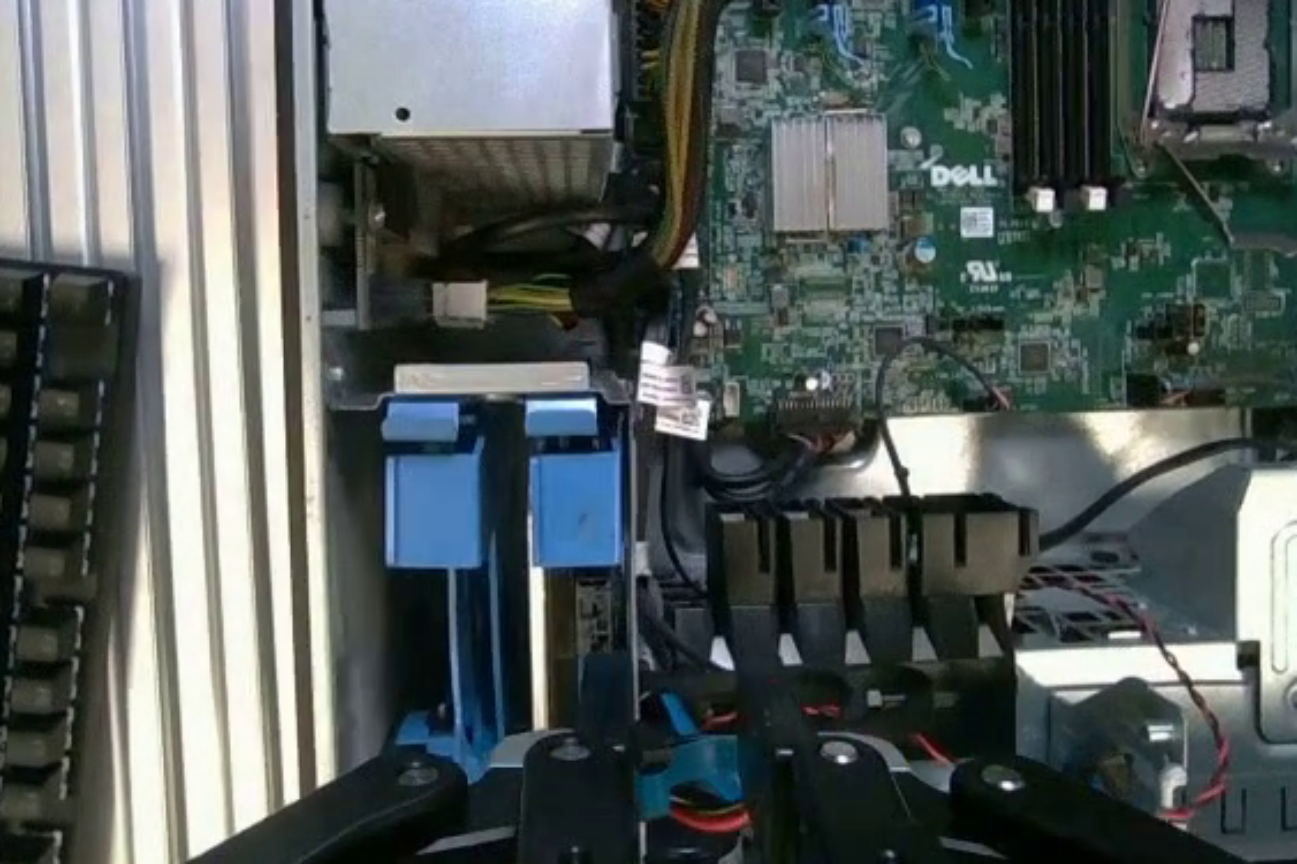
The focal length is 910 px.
**Question:** Along the viewing direction, how far away is the blue latch at [577, 482]? Tell me briefly.
**Answer:** Estimated at 21 centimeters.

**Question:** Width of the blue latch at [577, 482] please. Tell me briefly.
**Answer:** That'd be about 2 centimeters.

**Question:** Work out how long the blue latch at [577, 482] is. Tell me briefly.
**Answer:** around 4 centimeters

